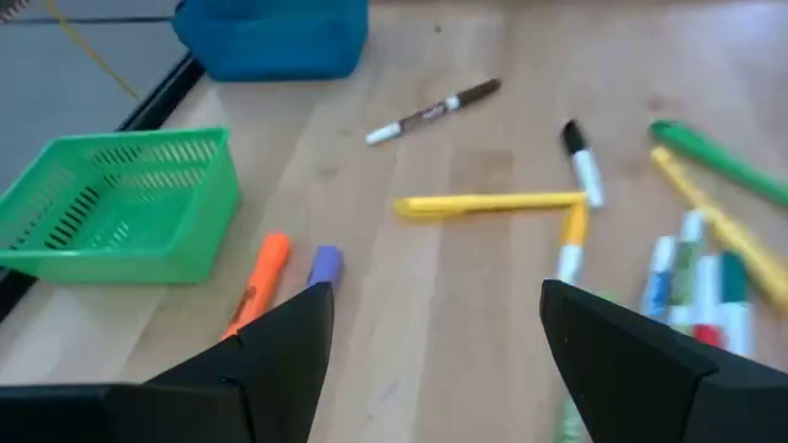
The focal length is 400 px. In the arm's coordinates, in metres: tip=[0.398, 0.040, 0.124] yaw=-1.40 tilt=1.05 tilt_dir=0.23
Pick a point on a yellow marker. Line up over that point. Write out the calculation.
Yellow marker: pixel (489, 204)
Going straight down, the gripper lands at: (442, 419)
Gap right in the picture ≈ 0.043 m
Gap up in the picture ≈ 0.139 m
Picture right, in the arm's axes = (cos(yaw), sin(yaw)) = (cos(-1.40), sin(-1.40)) = (0.170, -0.985)
Picture up, in the arm's axes = (-sin(yaw), cos(yaw)) = (0.985, 0.170)
Move = gap right × picture right + gap up × picture up = 0.043 × (0.170, -0.985) + 0.139 × (0.985, 0.170) = (0.144, -0.019) m
Goal = tip + move = (0.398, 0.040) + (0.144, -0.019) = (0.542, 0.021) m
Distance to move = √(0.144² + (-0.019)²) = 0.145 m
Lined up to begin with (within 0.02 m)? 0.145 ≥ 0.02, so no
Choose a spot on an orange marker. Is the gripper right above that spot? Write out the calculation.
Orange marker: pixel (256, 283)
Going straight down, the gripper lands at: (442, 419)
Gap right in the picture ≈ -0.113 m
Gap up in the picture ≈ 0.080 m
Picture right, in the arm's axes = (cos(yaw), sin(yaw)) = (cos(-1.40), sin(-1.40)) = (0.170, -0.985)
Picture up, in the arm's axes = (-sin(yaw), cos(yaw)) = (0.985, 0.170)
Move = gap right × picture right + gap up × picture up = -0.113 × (0.170, -0.985) + 0.080 × (0.985, 0.170) = (0.060, 0.125) m
Goal = tip + move = (0.398, 0.040) + (0.060, 0.125) = (0.458, 0.165) m
Distance to move = √(0.060² + 0.125²) = 0.139 m
Lined up (within 0.02 m)? 0.139 ≥ 0.02, so no
